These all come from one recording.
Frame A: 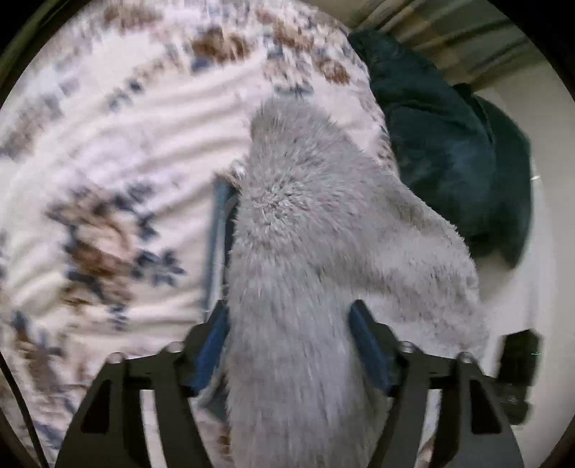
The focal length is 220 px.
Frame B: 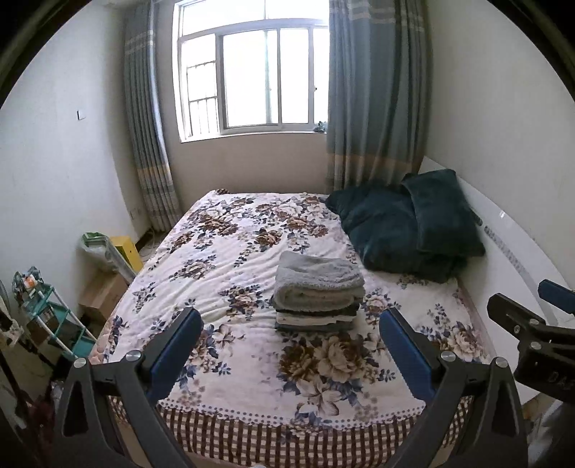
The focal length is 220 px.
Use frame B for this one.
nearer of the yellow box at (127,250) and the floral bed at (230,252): the floral bed
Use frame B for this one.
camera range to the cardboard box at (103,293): 120.4 cm
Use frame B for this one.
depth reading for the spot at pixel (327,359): 70.2 cm
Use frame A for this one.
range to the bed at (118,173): 22.5 cm
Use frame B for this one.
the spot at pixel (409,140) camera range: 151.9 cm
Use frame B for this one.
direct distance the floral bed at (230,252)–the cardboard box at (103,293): 113.8 cm
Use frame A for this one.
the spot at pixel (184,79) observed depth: 27.8 cm
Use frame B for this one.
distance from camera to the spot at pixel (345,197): 150.4 cm
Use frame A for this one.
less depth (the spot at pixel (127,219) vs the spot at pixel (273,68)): the spot at pixel (127,219)
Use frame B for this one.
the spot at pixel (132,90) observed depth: 129.5 cm
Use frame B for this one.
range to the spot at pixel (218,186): 206.3 cm
